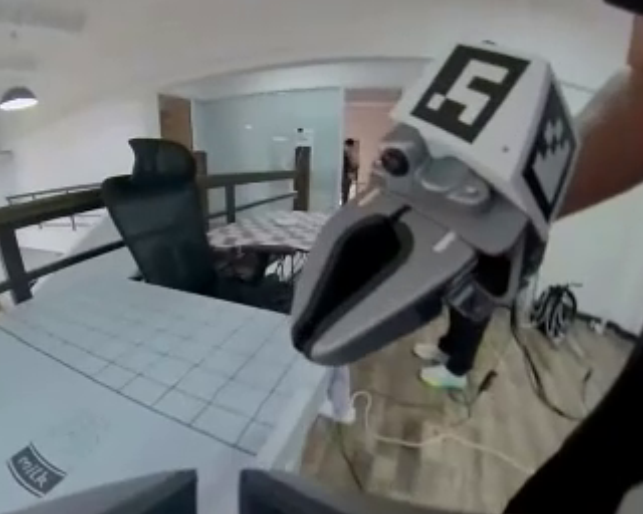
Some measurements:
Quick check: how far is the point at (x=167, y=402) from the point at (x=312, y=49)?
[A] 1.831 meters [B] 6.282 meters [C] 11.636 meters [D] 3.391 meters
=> D
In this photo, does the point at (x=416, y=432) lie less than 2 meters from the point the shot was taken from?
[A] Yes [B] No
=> A
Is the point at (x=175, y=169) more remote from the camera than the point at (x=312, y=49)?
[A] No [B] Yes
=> A
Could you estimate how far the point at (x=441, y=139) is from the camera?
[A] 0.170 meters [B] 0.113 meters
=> A
